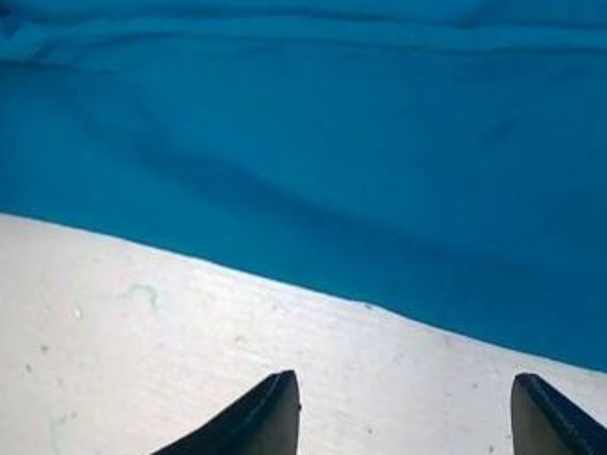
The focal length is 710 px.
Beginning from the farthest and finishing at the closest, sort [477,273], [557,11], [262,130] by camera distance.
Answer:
[262,130] > [477,273] > [557,11]

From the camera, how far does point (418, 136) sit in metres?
0.23

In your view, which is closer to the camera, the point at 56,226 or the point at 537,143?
the point at 537,143

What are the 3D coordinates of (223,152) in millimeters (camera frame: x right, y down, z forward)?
(-28, -27, 270)

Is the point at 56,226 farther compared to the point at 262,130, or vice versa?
the point at 56,226

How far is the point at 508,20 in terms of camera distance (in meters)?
0.22

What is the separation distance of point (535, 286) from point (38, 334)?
8.79 inches

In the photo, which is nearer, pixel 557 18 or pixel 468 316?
pixel 557 18

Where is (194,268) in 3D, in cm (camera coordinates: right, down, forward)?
(-4.2, 1.6, 28.8)

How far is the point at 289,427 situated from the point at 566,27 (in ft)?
0.48

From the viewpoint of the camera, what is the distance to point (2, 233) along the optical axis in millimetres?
332

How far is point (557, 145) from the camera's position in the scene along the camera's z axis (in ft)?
0.70

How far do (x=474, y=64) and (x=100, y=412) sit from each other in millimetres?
221

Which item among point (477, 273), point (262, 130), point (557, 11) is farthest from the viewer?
point (262, 130)

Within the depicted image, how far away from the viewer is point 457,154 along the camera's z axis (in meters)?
0.23

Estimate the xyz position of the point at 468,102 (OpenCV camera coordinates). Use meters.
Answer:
(0.053, -0.040, 0.225)

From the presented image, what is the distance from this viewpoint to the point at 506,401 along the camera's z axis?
0.24 m

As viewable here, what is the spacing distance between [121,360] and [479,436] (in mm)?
157

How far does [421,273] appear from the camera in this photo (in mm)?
241

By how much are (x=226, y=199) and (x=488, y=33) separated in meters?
0.11

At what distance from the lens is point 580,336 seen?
21.8 cm

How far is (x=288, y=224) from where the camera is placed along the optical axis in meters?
0.26
